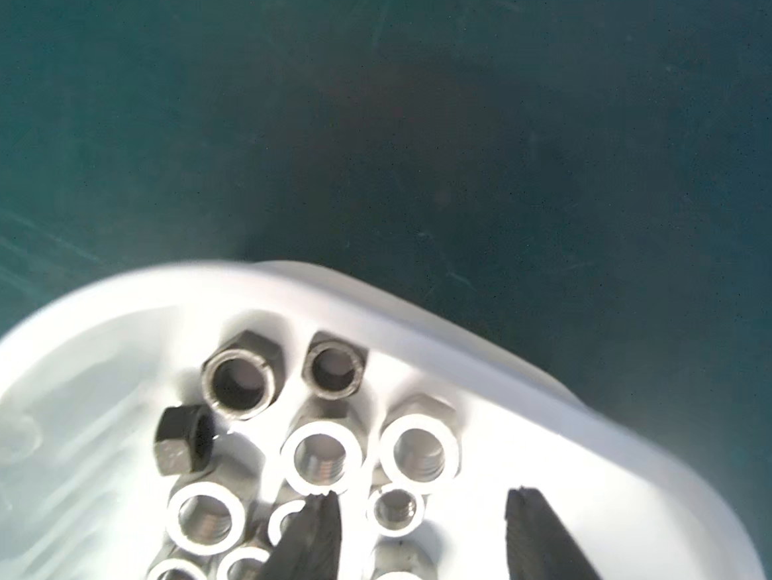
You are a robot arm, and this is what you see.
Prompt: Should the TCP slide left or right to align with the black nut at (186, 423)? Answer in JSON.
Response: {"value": "left"}

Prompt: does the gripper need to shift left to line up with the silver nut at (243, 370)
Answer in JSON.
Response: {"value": true}

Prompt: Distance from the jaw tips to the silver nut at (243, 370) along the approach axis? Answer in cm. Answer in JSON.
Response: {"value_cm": 4.8}

